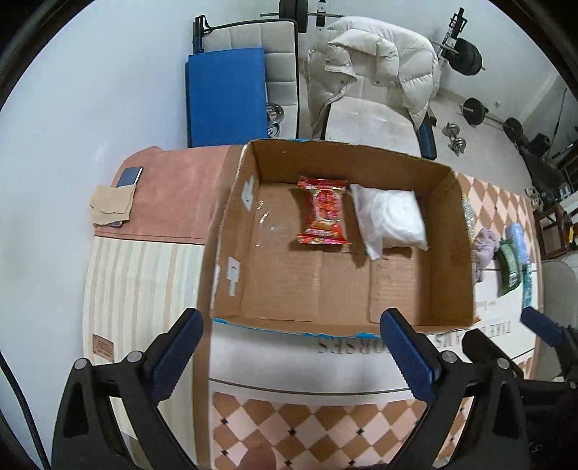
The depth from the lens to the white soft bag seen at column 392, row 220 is 31.6 centimeters.
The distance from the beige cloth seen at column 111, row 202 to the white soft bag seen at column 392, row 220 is 60.3 centimeters.
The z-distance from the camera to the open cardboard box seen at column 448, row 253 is 30.6 centimeters.
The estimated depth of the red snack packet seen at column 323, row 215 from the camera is 34.0 centimeters.
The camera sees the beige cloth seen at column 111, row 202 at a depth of 39.7 centimeters.
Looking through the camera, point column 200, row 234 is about 39.1 centimeters away.
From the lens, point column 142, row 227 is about 39.8 centimeters away.
